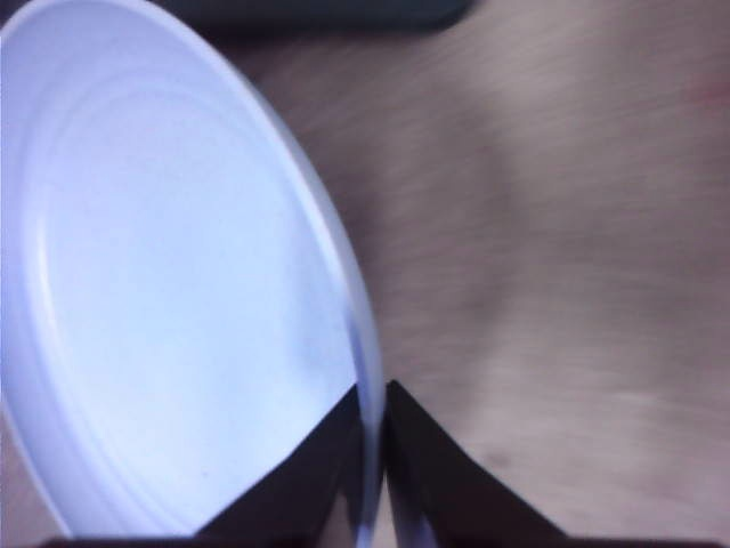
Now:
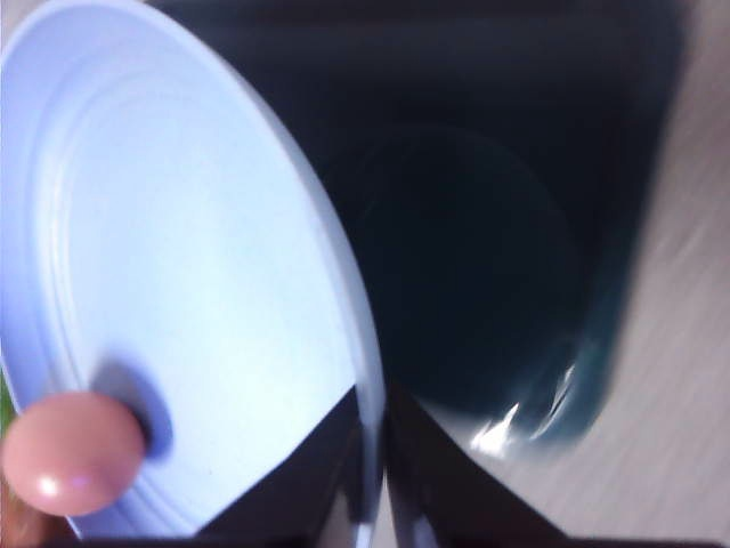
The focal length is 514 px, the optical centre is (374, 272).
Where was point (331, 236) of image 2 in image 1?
moved
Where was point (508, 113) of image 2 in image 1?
out of view
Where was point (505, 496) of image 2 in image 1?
on the gripper
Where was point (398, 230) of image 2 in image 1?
out of view
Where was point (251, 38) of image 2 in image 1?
out of view
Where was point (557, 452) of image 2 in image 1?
[428, 51]
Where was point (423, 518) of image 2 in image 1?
on the gripper
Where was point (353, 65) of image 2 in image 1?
out of view
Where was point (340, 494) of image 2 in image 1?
on the gripper
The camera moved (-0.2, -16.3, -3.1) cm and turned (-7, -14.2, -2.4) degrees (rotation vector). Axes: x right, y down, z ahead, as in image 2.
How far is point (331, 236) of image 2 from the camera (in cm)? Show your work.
Same point in image 1: it moved, so can't triangulate
Estimated depth: about 10.1 cm
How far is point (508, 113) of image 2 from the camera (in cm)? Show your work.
Same point in image 1: out of view, so can't triangulate
Estimated depth: about 18.3 cm
